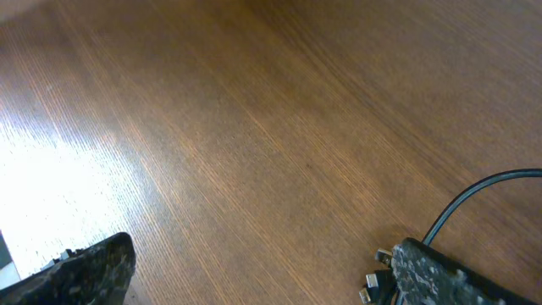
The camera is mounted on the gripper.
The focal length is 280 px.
A string stretched from point (81,219) to point (190,194) would measure 11.7cm.
The distance of point (121,49) from point (175,191) is about 21.4cm.
From the viewpoint of this photo, point (190,194) is 28.6cm away.
Looking through the camera, point (424,108) is about 30.7cm away.
